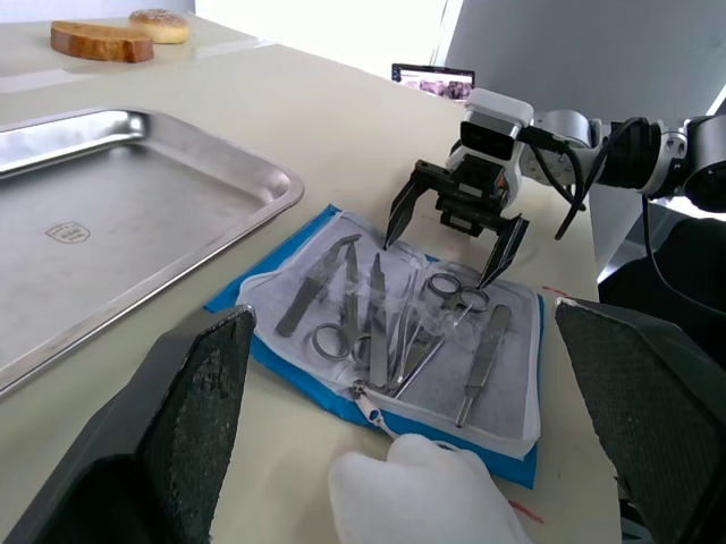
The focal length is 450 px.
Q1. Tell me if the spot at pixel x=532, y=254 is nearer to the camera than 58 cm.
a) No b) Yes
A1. b

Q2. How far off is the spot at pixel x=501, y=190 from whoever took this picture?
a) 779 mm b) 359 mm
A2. b

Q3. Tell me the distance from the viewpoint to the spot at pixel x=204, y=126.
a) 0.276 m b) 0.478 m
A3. b

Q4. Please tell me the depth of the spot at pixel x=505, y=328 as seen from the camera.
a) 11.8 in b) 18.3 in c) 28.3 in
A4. a

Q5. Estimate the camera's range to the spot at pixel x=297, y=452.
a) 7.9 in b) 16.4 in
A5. a

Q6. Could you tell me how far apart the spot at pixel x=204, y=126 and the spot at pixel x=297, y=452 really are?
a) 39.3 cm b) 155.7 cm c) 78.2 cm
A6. a

